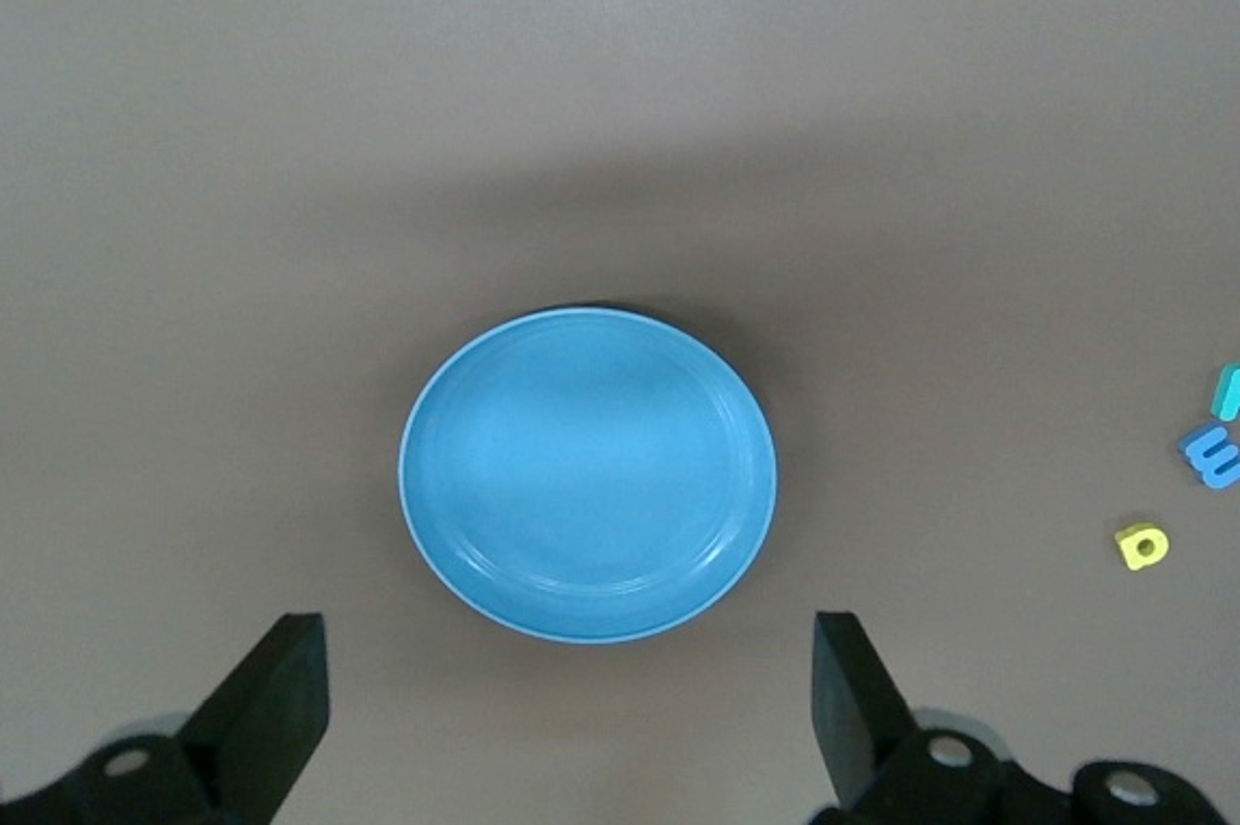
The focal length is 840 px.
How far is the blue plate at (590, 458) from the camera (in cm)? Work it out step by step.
True size ≈ 19.6 cm
Opposite edges: (400, 475), (774, 475)
Size in pixels = 774 - 400 = 374 px
Depth = focal length · true size / size in pixels = 840 · 19.6 / 374 = 44.0 cm
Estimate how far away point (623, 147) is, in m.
0.410
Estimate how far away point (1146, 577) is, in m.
0.483
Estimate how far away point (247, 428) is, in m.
0.455
